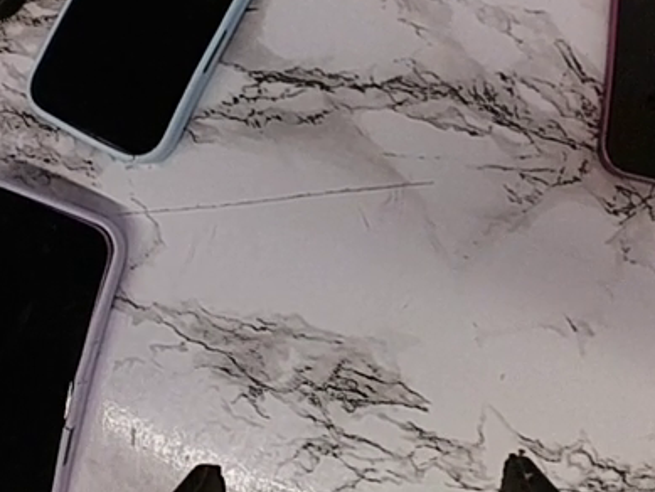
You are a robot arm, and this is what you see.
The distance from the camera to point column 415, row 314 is 0.219 metres.
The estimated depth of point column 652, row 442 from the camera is 0.210 metres.
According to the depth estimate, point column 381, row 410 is 0.219 metres from the camera.
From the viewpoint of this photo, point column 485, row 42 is 0.217 metres away.
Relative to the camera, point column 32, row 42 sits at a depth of 0.233 metres.
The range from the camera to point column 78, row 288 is 0.215 metres.
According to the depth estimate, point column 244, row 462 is 0.224 metres from the camera.
